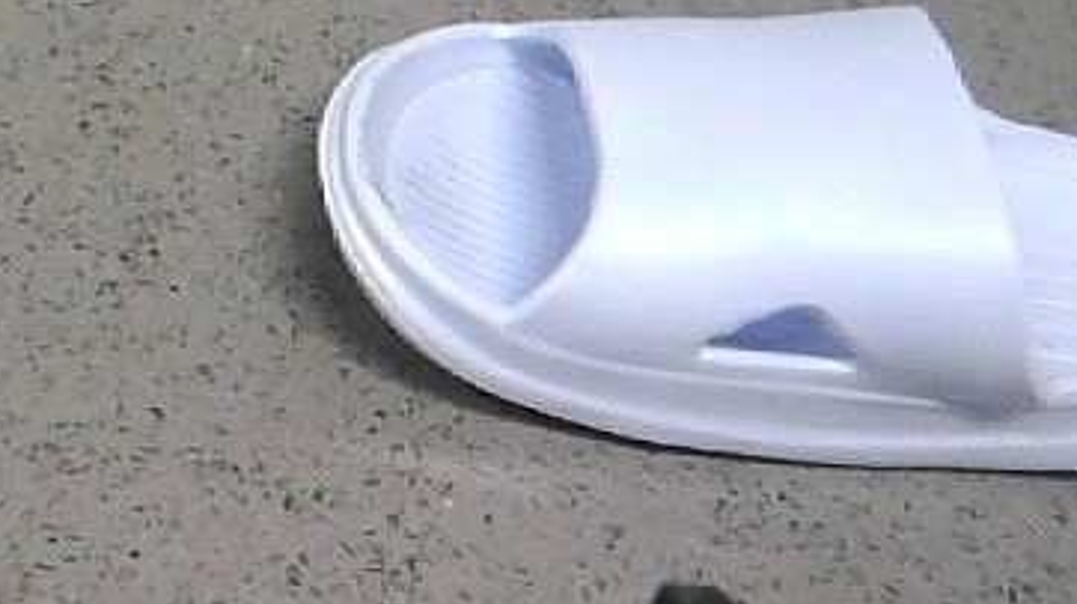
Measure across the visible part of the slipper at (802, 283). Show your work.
Actual size ≈ 9.1 cm
Endpoints: (796, 457), (812, 16)
Size in the image = sqrt((812 - 796)^2 + (457 - 16)^2) = 441 px
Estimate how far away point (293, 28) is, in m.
0.337
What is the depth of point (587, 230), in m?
0.265
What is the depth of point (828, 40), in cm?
30.1
